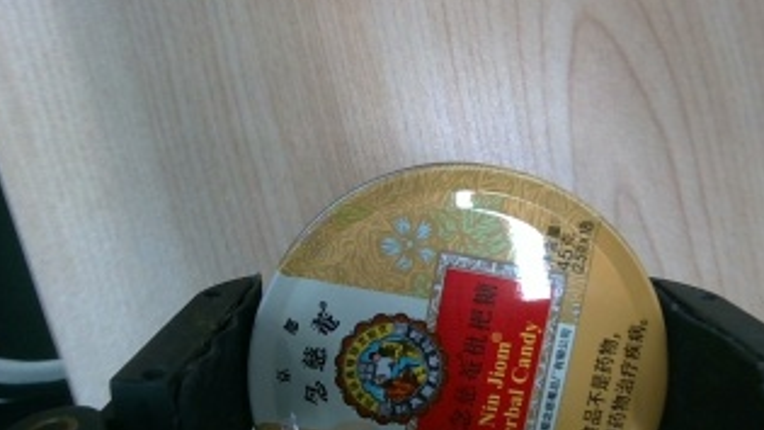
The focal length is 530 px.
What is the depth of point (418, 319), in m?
0.080
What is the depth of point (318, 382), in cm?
8.3
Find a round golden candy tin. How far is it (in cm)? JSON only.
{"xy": [459, 334], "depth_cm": 8.1}
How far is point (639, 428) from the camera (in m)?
0.084
